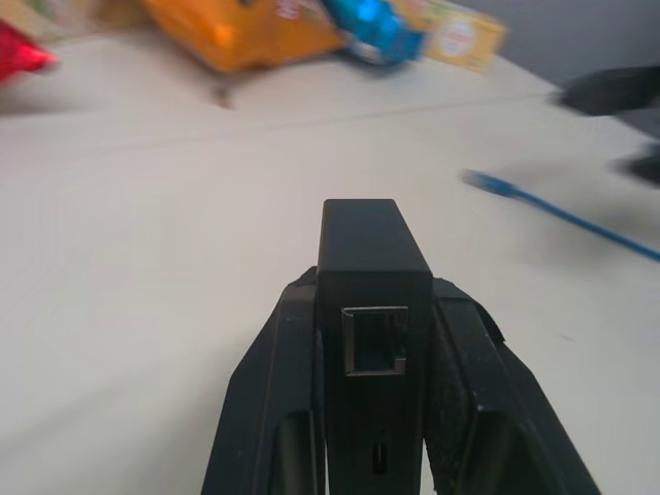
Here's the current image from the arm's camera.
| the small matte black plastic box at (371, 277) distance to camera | 0.070 m |
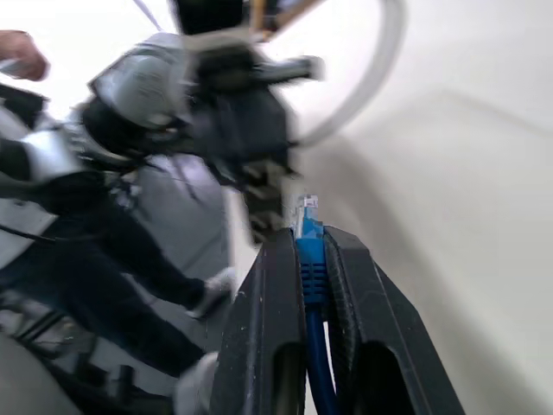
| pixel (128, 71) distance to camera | 0.237 m |
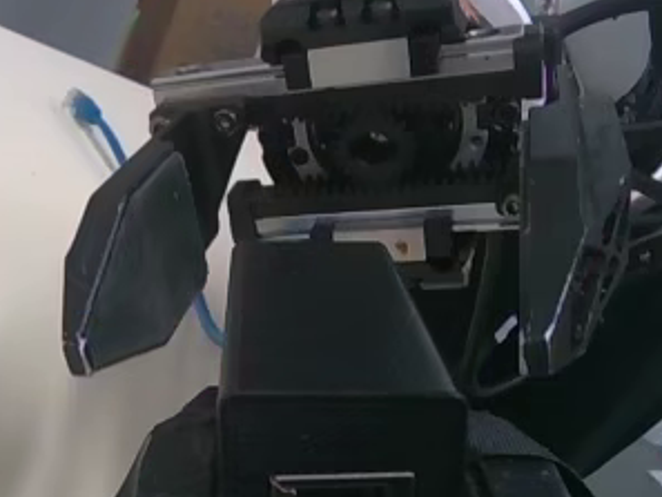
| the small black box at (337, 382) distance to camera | 0.073 m |
